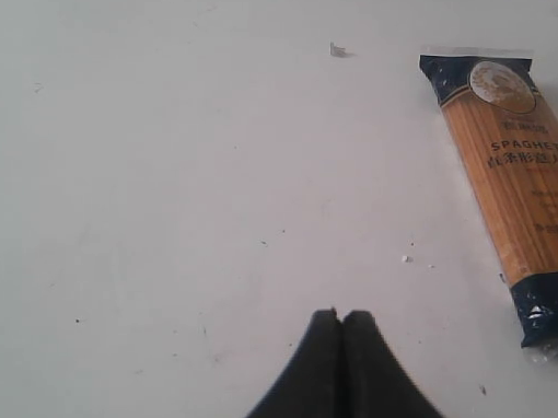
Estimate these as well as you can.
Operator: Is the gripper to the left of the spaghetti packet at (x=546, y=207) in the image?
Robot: yes
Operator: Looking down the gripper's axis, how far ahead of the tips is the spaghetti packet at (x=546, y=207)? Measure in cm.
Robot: 22.9
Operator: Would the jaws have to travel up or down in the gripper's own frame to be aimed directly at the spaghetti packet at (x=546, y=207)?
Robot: down
